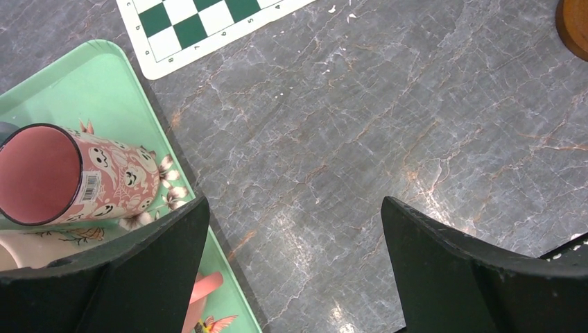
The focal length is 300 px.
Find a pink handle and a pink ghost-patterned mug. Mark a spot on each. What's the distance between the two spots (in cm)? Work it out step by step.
Pink handle: pixel (206, 284), depth ≈ 25.7 cm
Pink ghost-patterned mug: pixel (92, 185), depth ≈ 25.3 cm
Offset in the image plane ≈ 12.9 cm
Depth offset = 25.7 − 25.3 = 0.4 cm
Straight-line distance = √(offset in the image plane² + depth offset²) = √(12.9² + 0.4²) = 12.9 cm
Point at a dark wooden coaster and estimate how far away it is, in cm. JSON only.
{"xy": [572, 17], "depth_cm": 31.4}
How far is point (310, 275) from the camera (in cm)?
33.1
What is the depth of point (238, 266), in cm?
34.2
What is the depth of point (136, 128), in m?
0.369
